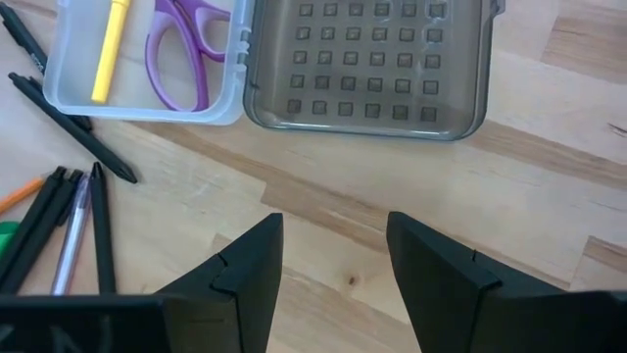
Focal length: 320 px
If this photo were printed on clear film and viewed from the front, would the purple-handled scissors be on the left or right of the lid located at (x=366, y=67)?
Left.
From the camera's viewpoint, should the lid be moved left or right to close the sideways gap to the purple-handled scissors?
Left.
